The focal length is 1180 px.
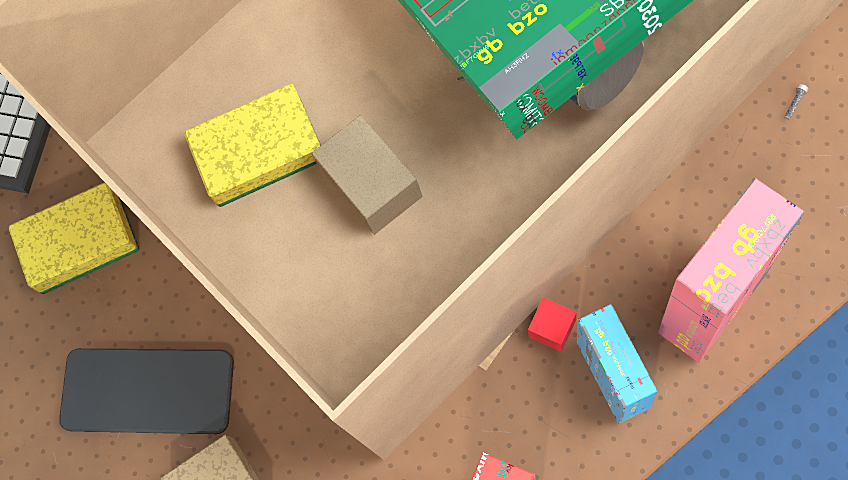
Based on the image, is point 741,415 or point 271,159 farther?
point 741,415

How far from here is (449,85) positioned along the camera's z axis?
103.9 centimetres

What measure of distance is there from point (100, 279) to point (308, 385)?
0.349 meters

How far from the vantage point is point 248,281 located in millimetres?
1008

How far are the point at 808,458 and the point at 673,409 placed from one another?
2.596ft

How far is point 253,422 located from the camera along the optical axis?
3.198 feet

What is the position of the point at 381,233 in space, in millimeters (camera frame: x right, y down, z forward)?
(-36, -6, 1006)

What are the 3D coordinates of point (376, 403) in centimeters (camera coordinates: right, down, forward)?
(-3.2, 11.0, 79.7)

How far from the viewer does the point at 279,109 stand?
1.018m

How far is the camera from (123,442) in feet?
3.223

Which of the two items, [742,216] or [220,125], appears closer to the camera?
[742,216]

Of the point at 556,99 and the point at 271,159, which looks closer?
the point at 556,99

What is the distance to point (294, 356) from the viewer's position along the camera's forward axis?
3.228 ft

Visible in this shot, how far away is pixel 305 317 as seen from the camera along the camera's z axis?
0.992 metres

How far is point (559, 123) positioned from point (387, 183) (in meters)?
0.163

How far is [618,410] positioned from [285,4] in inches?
18.78

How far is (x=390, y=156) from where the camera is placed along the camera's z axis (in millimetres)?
977
